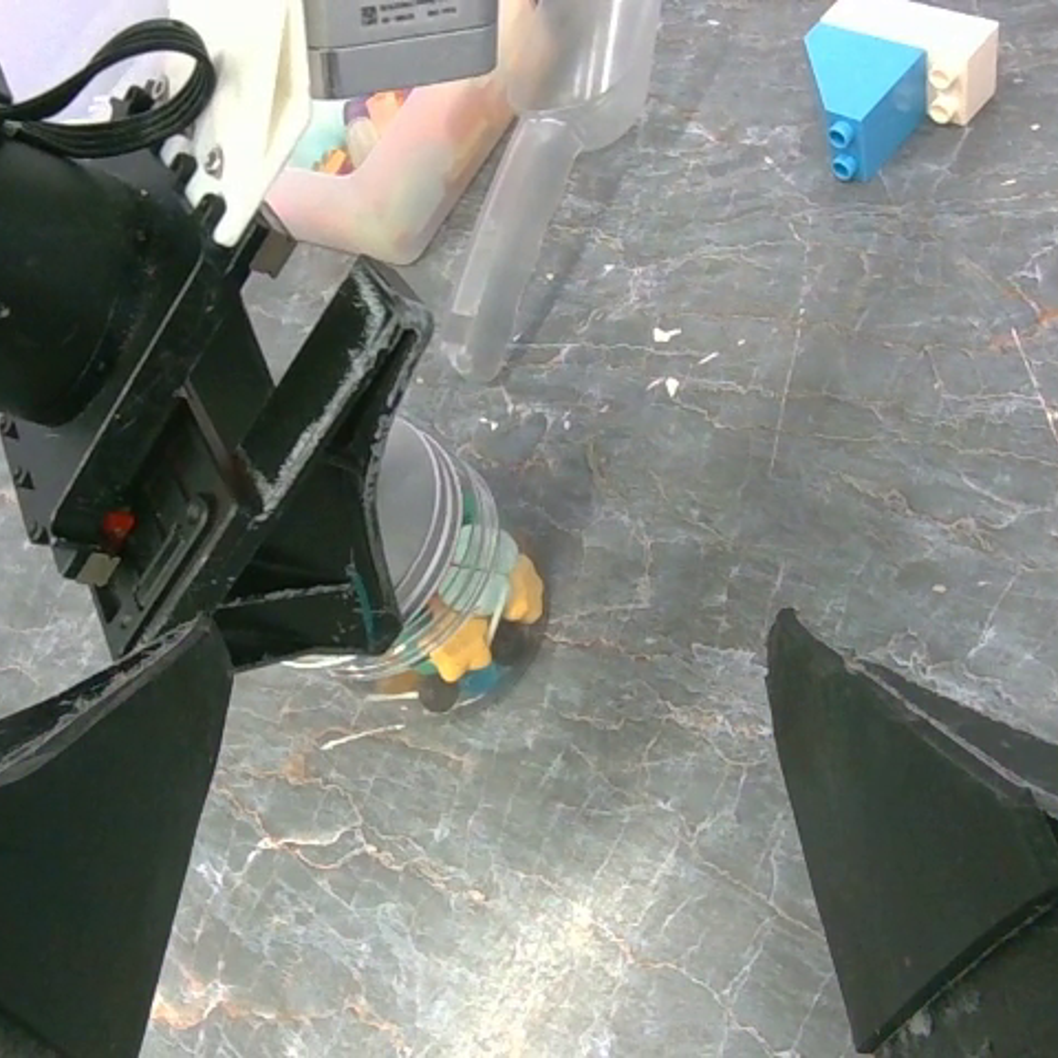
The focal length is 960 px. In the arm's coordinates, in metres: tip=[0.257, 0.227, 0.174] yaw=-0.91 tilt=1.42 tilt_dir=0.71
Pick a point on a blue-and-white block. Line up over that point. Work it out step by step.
Blue-and-white block: pixel (898, 78)
Spot straight below the gripper: (699, 846)
Error right in the picture: about 0.108 m
Error up in the picture: about 0.254 m
Picture right, in the arm's axes = (cos(yaw), sin(yaw)) = (cos(-0.91), sin(-0.91)) = (0.614, -0.790)
Picture up, in the arm's axes = (-sin(yaw), cos(yaw)) = (0.790, 0.614)
Move = error right * picture right + error up * picture up = 0.108 * (0.614, -0.790) + 0.254 * (0.790, 0.614) = (0.267, 0.071) m
Goal = tip + move = (0.257, 0.227) + (0.267, 0.071) = (0.524, 0.298) m
Distance to move = sqrt(0.267^2 + 0.071^2) = 0.276 m
Lined up before the move (within 0.02 m)? 0.276 >= 0.02, so no
